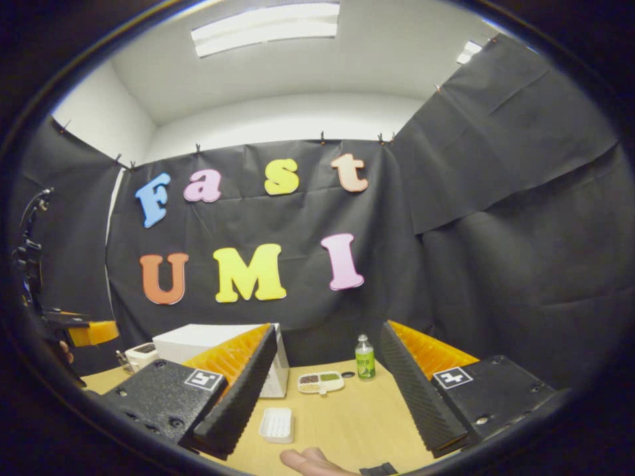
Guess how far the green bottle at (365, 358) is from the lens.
562 millimeters
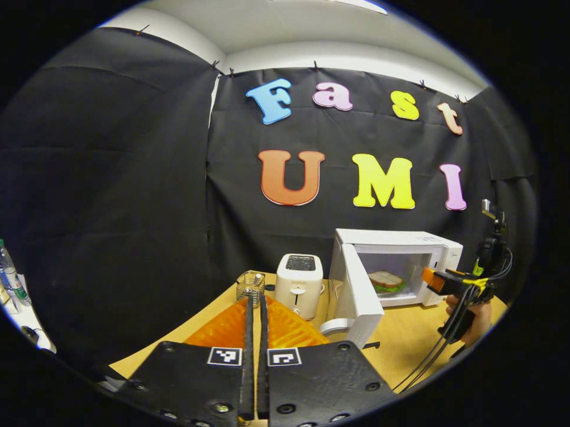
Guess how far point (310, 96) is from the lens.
872 millimeters
